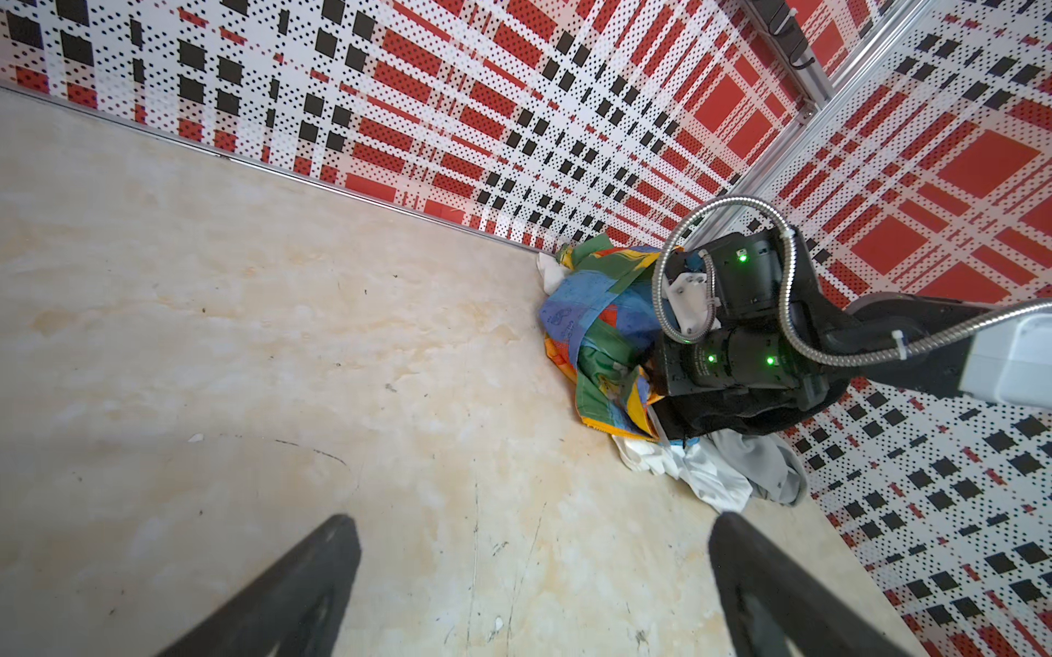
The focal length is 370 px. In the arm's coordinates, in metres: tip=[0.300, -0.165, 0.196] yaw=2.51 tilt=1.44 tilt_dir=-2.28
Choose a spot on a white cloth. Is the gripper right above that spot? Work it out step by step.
White cloth: at (721, 487)
Going straight down, the gripper lands: below the picture
Error right in the picture ≈ 0.347 m
Error up in the picture ≈ 0.205 m
Picture right, in the arm's axes = (cos(yaw), sin(yaw)) = (cos(2.51), sin(2.51)) = (-0.807, 0.590)
Picture up, in the arm's axes = (-sin(yaw), cos(yaw)) = (-0.590, -0.807)
Move = error right × picture right + error up × picture up = 0.347 × (-0.807, 0.590) + 0.205 × (-0.590, -0.807) = (-0.401, 0.039) m
Target = tip + move = (0.300, -0.165) + (-0.401, 0.039) = (-0.101, -0.126) m
Length of the move = √((-0.401)² + 0.039²) = 0.403 m
Lined up (within 0.02 m)? 0.403 ≥ 0.02, so no
